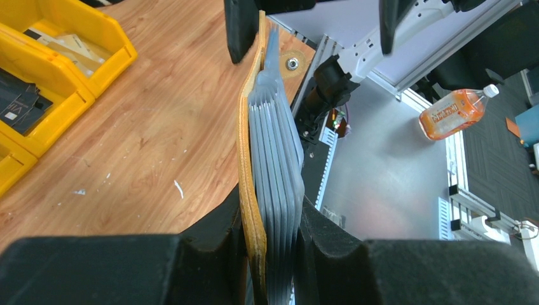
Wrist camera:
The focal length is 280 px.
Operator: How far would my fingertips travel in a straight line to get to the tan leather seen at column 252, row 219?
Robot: The tan leather seen at column 252, row 219 is located 68mm from the end effector's fingertips.
